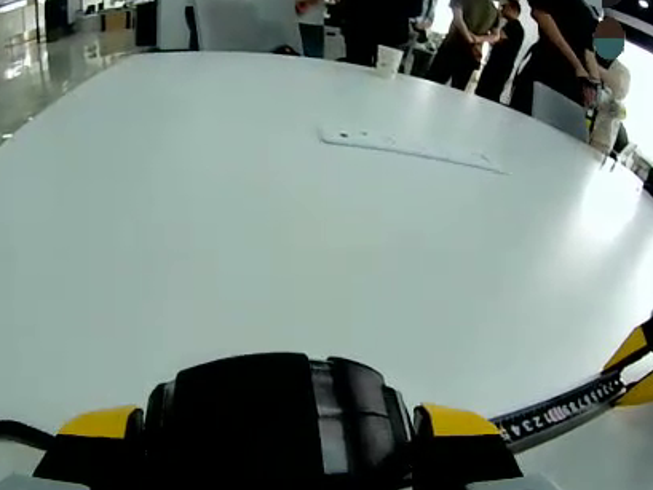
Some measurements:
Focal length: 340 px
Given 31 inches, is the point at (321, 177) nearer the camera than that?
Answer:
yes
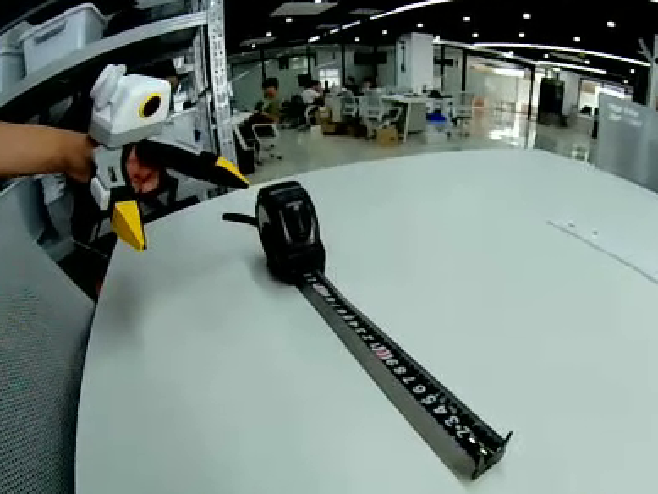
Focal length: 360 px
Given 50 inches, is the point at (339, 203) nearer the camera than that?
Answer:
yes
